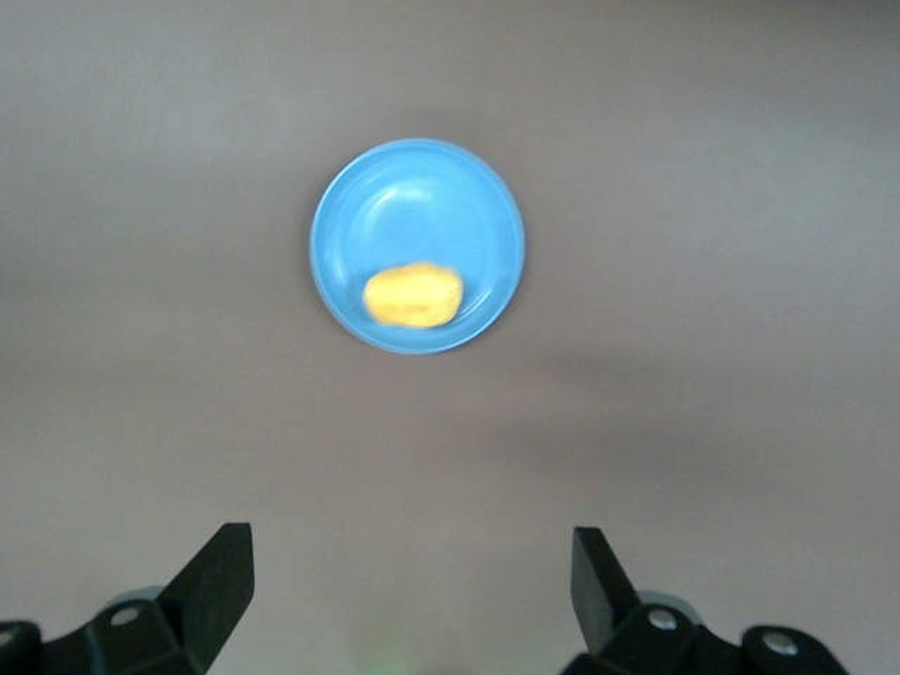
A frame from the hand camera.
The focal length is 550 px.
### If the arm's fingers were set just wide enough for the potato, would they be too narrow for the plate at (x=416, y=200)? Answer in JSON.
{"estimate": "yes"}

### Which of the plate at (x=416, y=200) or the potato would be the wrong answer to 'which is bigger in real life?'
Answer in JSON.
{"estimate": "the potato"}

